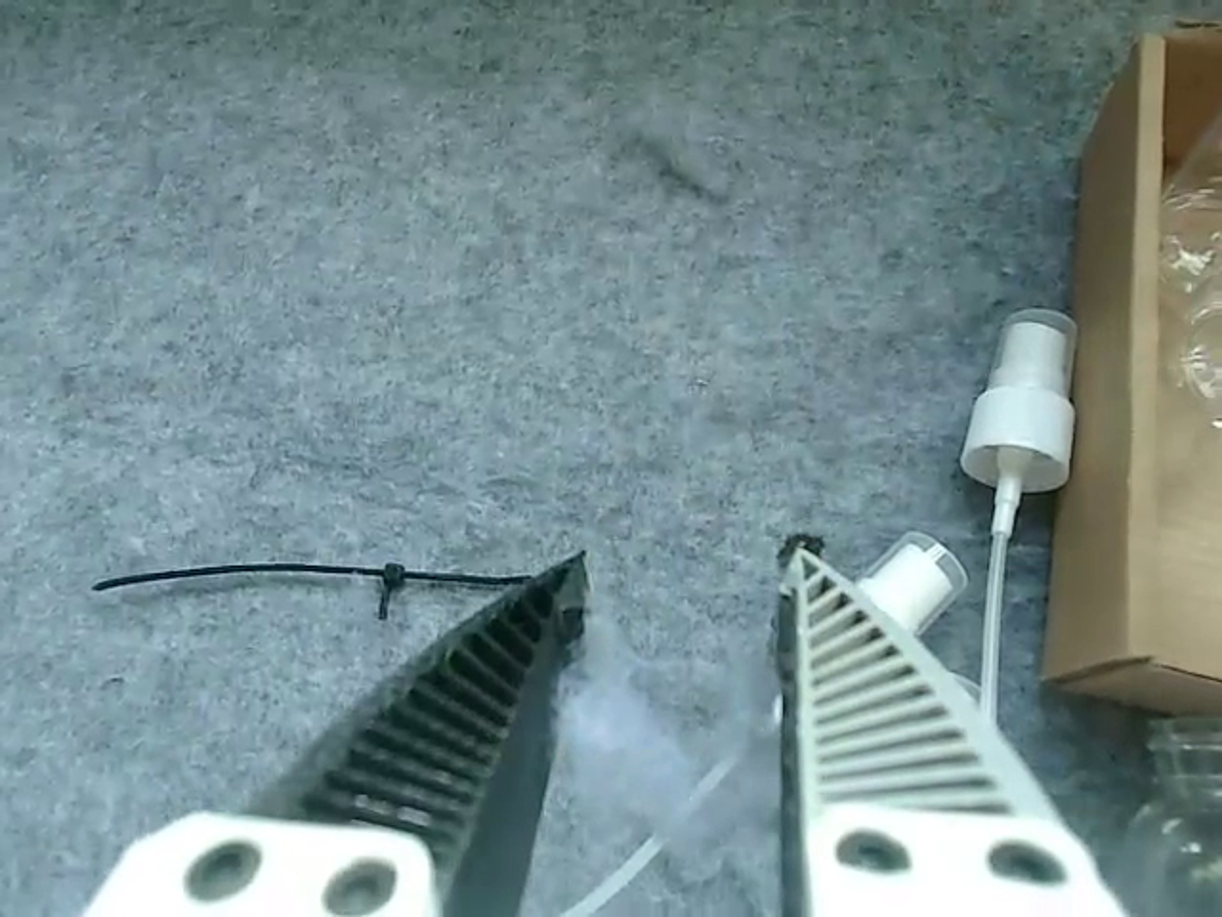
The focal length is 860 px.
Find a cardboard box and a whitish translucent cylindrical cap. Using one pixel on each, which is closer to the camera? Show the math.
Cardboard box: pixel (1135, 606), depth ≈ 15.8 cm
Whitish translucent cylindrical cap: pixel (919, 577), depth ≈ 19.0 cm
Compare the depths: 15.8 < 19.0
Answer: cardboard box
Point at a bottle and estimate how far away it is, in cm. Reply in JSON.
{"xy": [1169, 864], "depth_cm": 16.8}
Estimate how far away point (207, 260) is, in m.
0.255
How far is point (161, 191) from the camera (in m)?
0.266
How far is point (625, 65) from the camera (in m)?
0.266
